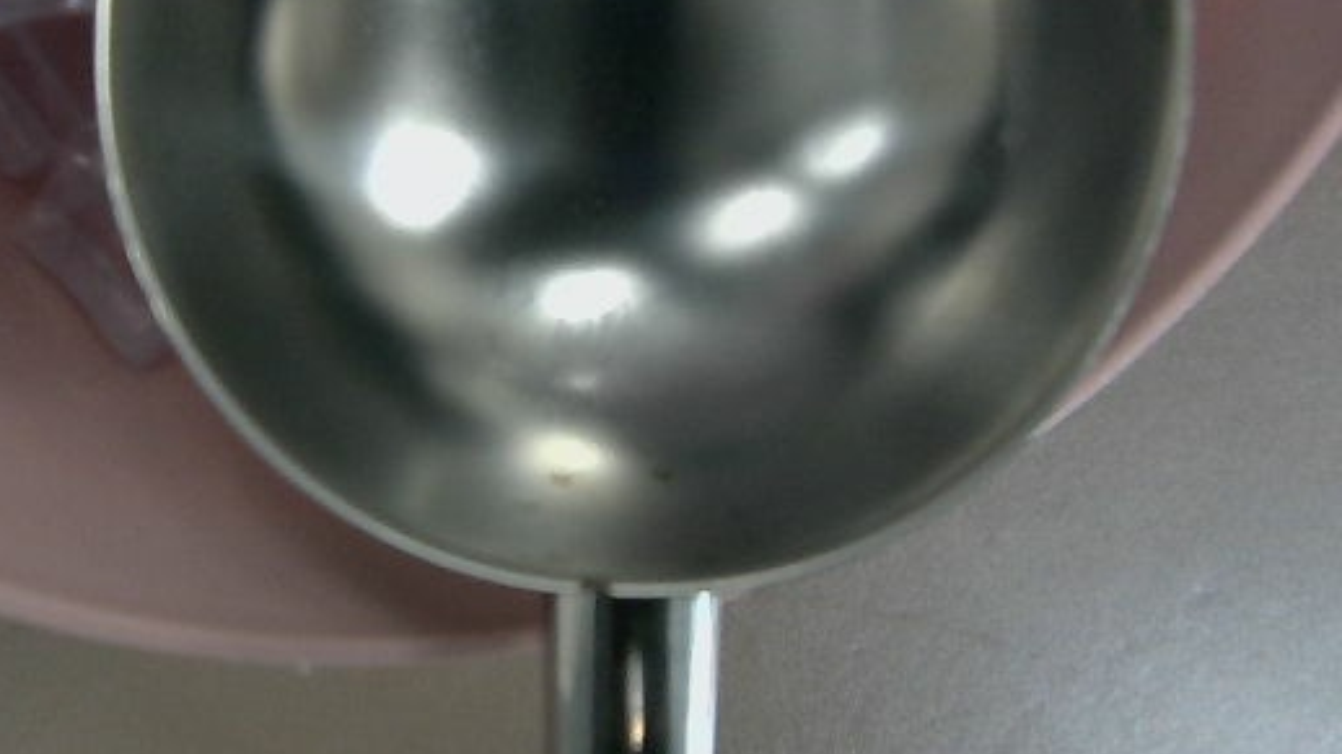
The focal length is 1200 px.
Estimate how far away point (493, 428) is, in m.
0.12
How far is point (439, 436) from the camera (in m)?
0.12
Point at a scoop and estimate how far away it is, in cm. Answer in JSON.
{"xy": [643, 164], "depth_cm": 12.2}
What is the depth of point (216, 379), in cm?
11.2
